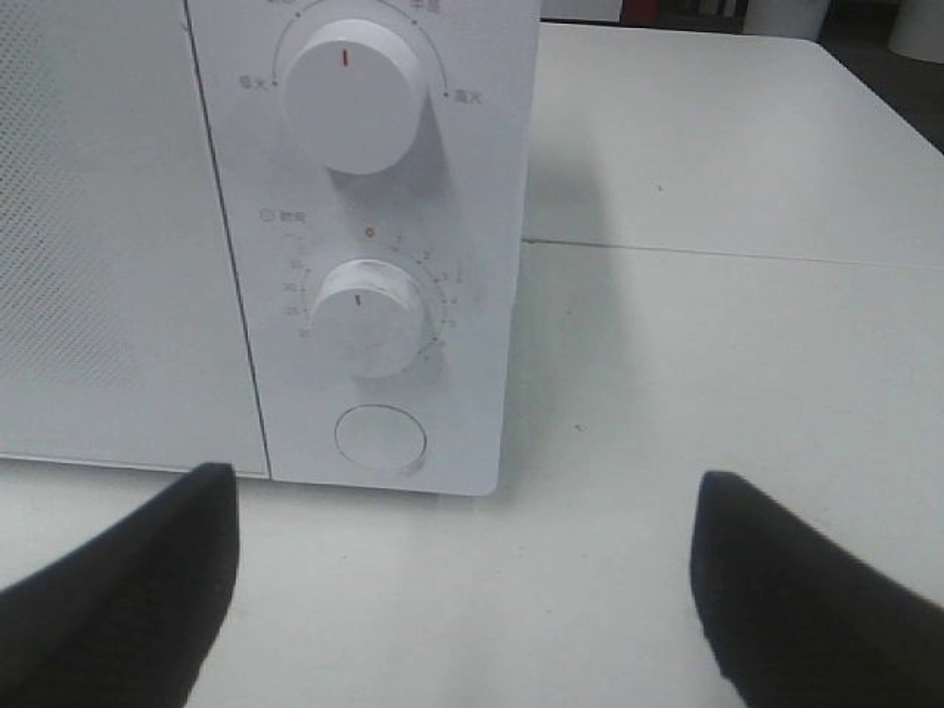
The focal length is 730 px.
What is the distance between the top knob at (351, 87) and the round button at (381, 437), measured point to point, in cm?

Around 13.9 cm, point to point.

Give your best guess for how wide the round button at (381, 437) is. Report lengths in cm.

It's about 3.5 cm across.

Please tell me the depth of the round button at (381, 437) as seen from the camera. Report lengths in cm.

The depth is 28.3 cm.

